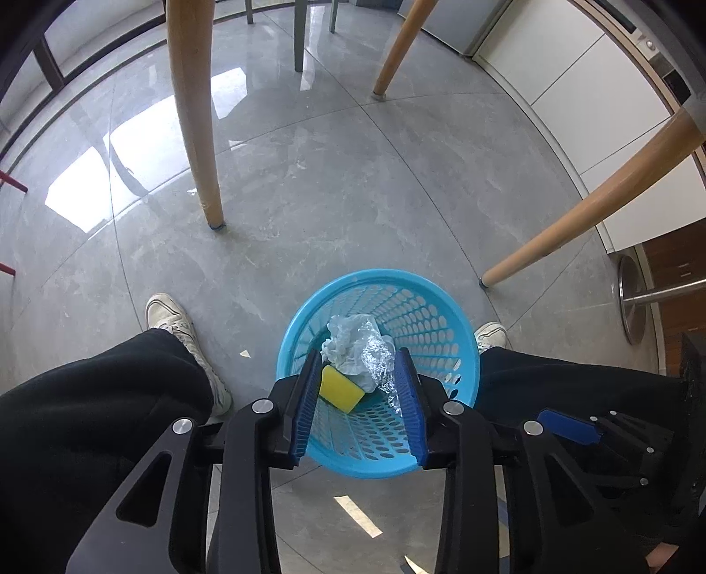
Operator: What distance separates the spot at pixel x=310, y=505 from the camera?
(A) 44 centimeters (B) 25 centimeters
Robot: (A) 44 centimeters
Operator: How far into the scene is the spot at pixel x=260, y=118, counting from the camera?
(A) 34 centimeters (B) 97 centimeters (C) 58 centimeters
Robot: (C) 58 centimeters
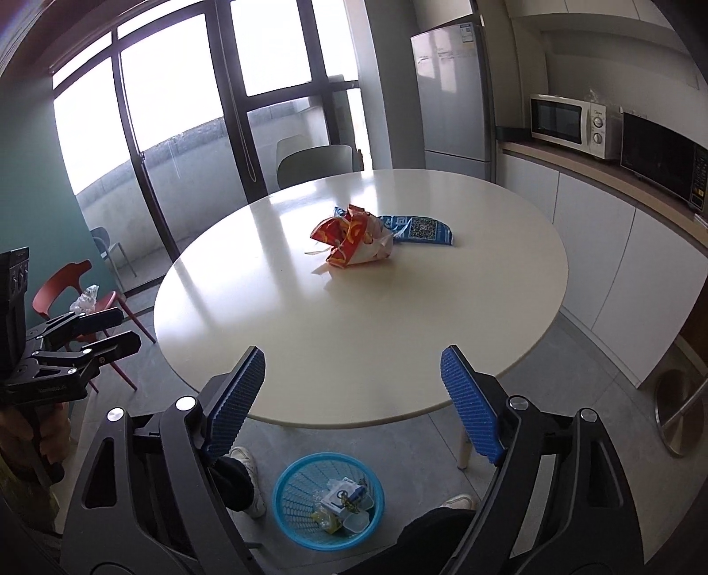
Operator: What distance separates the spot at pixel x=544, y=256 from the camera?
(A) 19 centimeters (B) 11 centimeters (C) 33 centimeters
Robot: (C) 33 centimeters
Operator: How far into the scene is the spot at pixel x=371, y=277, counting from the camera?
(A) 35 centimeters (B) 77 centimeters
Robot: (A) 35 centimeters
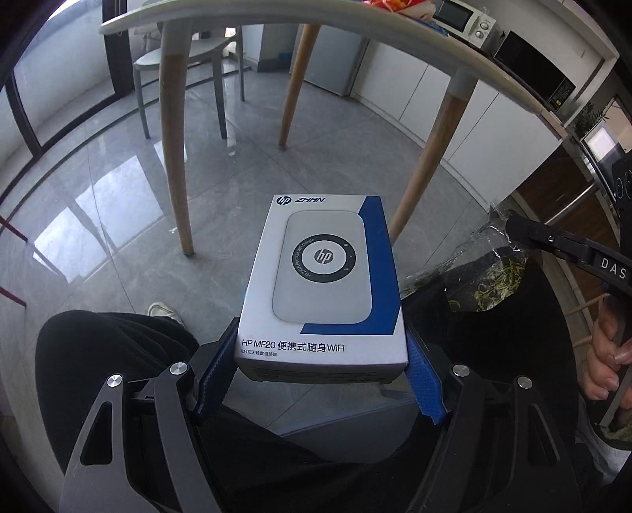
Operator: What distance separates the spot at pixel x=305, y=113 from the camera?
(A) 70 centimeters (B) 44 centimeters (C) 111 centimeters
Robot: (C) 111 centimeters
Operator: How far into the scene is the spot at pixel x=330, y=225, counting from the camera?
(A) 14 centimeters (B) 7 centimeters (C) 46 centimeters (D) 25 centimeters
Robot: (A) 14 centimeters
